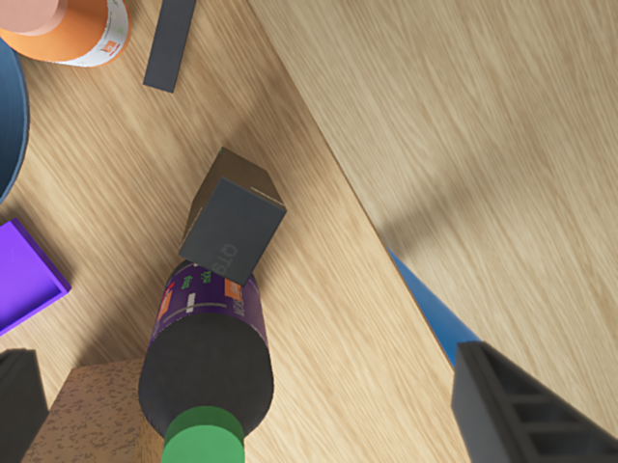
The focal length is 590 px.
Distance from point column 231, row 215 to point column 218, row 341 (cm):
5.4
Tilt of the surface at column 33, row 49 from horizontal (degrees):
66
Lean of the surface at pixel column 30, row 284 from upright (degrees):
90
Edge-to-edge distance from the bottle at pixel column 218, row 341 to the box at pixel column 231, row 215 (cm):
2.1
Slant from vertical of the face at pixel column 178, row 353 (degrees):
27
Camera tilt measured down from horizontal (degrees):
74
